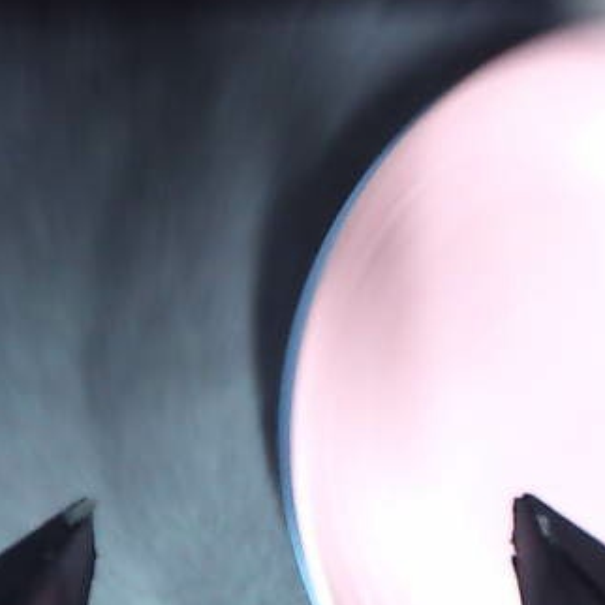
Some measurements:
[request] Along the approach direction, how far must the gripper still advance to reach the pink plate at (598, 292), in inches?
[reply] ~5.2 in
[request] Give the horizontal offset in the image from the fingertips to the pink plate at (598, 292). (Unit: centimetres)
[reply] right 8.5 cm
